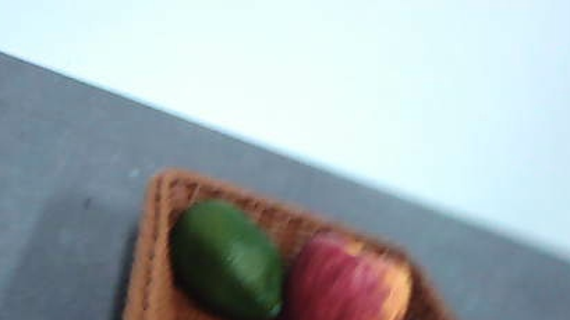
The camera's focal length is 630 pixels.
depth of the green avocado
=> The green avocado sits about 36.6 cm away.
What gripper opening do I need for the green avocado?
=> My estimate is 8.2 cm.
